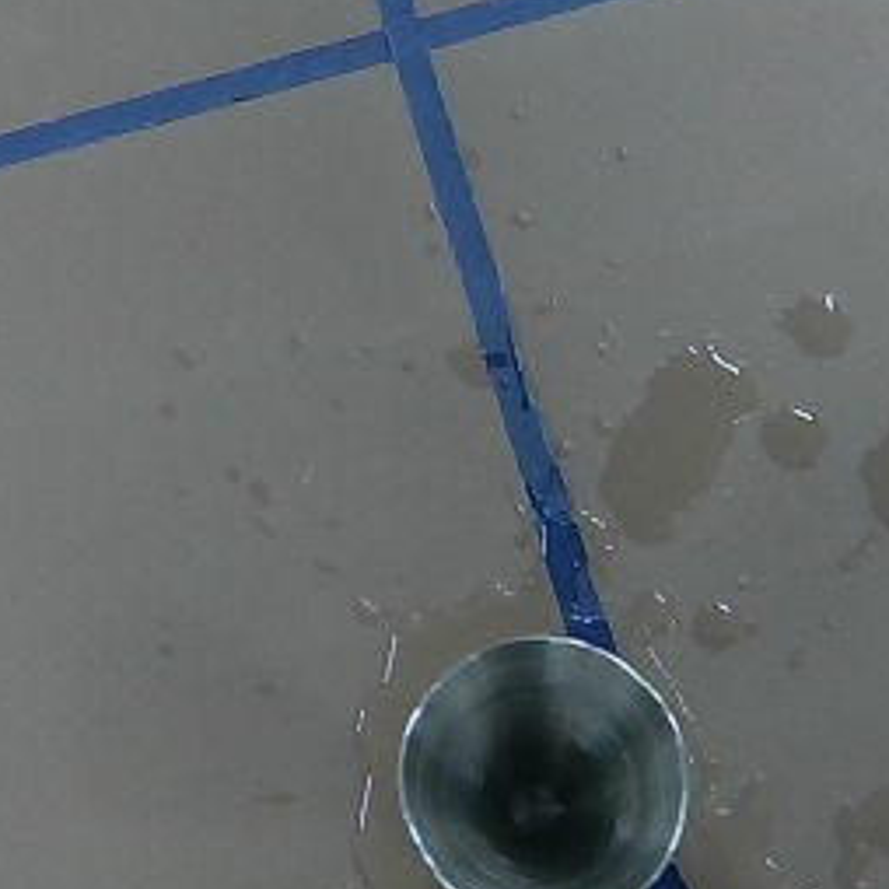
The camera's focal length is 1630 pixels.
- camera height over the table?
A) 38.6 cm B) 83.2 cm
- A) 38.6 cm
